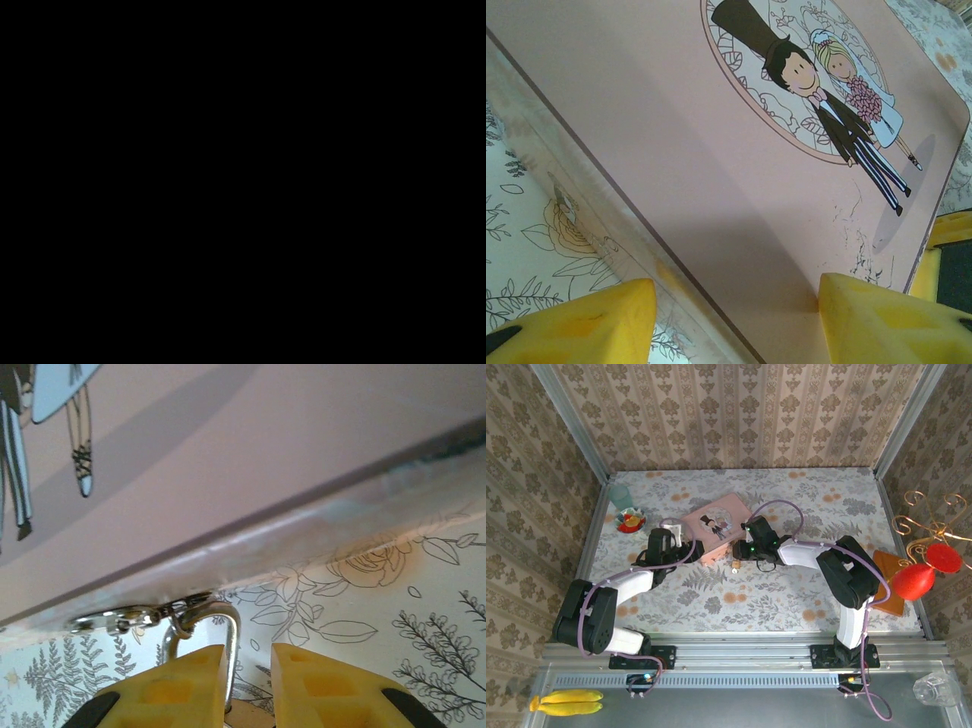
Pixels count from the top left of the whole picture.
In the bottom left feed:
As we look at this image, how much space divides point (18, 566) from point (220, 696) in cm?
5.7

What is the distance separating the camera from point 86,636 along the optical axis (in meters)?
0.187

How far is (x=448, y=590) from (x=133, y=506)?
3.88 inches

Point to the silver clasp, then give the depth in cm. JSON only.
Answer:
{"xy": [114, 622], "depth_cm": 5.9}

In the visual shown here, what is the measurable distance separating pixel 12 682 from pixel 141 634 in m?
0.153

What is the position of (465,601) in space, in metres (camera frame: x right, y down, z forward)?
(0.069, 0.017, 0.092)

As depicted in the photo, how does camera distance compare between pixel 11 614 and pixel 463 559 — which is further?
pixel 463 559

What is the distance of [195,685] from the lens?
0.068 m

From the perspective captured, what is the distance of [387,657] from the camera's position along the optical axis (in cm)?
10.2

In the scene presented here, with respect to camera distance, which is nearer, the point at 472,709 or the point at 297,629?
the point at 472,709

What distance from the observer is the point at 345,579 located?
0.364 ft

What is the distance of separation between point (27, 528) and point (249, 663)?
98 millimetres

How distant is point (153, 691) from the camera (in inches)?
2.71

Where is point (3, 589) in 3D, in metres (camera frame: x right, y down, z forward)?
(-0.054, 0.010, 0.066)

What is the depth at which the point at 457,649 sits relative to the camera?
9.2cm

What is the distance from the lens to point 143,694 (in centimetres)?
6.4

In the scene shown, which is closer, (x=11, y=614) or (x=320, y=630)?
(x=11, y=614)

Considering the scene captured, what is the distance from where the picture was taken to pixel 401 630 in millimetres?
101
